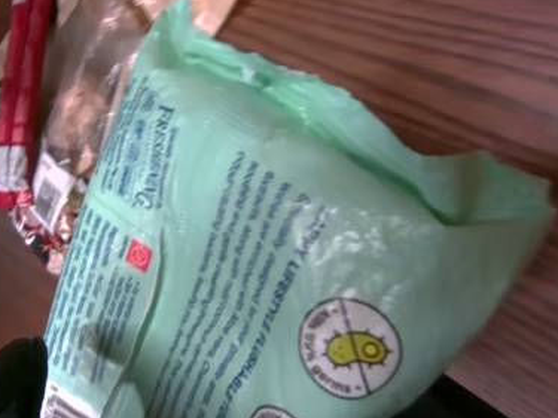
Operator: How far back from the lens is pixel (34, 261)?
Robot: Approx. 30.7 cm.
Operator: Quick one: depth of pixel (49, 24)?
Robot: Approx. 24.8 cm.
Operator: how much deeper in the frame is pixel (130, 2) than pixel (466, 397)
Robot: Approx. 12.6 cm.
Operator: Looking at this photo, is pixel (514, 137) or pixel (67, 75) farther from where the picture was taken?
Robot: Pixel (67, 75).
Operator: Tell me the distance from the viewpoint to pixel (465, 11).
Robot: Approx. 15.5 cm.
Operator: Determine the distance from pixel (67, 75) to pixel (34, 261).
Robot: Approx. 14.3 cm.
